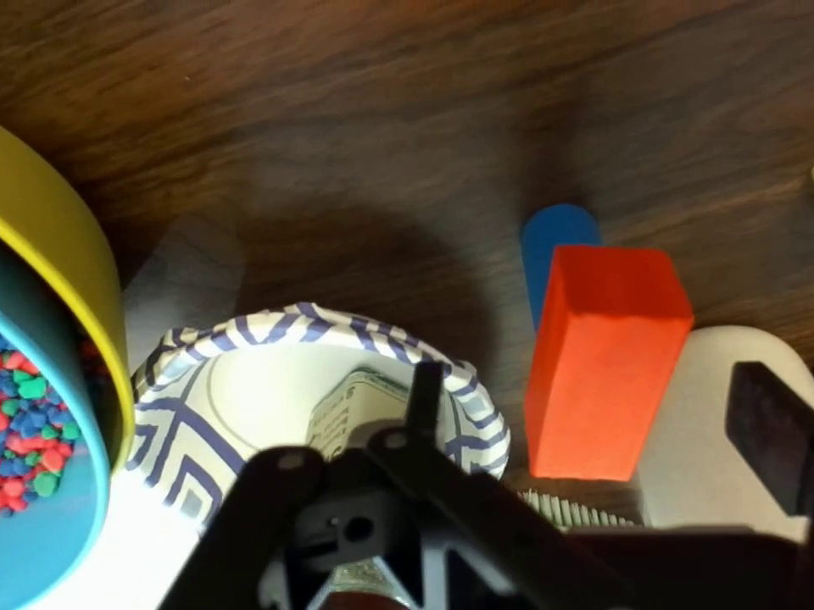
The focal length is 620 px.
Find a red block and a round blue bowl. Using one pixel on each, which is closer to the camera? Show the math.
Red block: pixel (616, 323), depth ≈ 13.5 cm
Round blue bowl: pixel (2, 557), depth ≈ 20.8 cm
Depths: 13.5 < 20.8
Closer: red block
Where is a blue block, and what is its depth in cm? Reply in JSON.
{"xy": [560, 225], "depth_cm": 21.0}
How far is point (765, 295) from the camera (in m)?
0.25
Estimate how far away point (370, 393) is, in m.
0.25
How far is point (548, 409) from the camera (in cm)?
15.1
